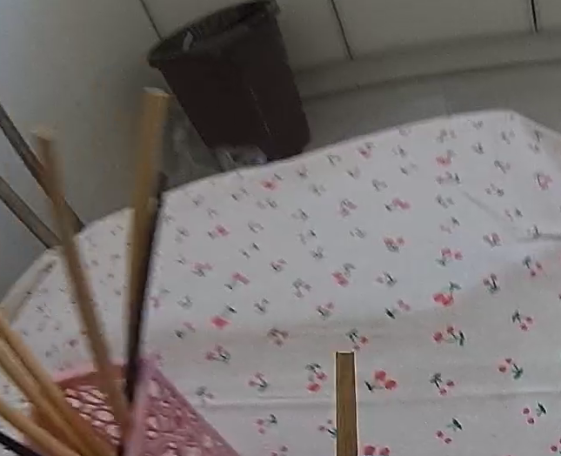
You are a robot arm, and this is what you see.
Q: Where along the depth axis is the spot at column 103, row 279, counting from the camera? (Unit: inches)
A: 19.0 inches, roughly.
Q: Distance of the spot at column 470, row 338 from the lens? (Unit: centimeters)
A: Maybe 28.4 centimeters.
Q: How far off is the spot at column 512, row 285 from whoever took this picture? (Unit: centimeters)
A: It's about 29.8 centimeters away.
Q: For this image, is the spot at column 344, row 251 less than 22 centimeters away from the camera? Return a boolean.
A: False
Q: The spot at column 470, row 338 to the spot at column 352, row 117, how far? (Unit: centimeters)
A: Looks like 88.7 centimeters.
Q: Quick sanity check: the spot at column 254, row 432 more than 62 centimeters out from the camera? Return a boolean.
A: False
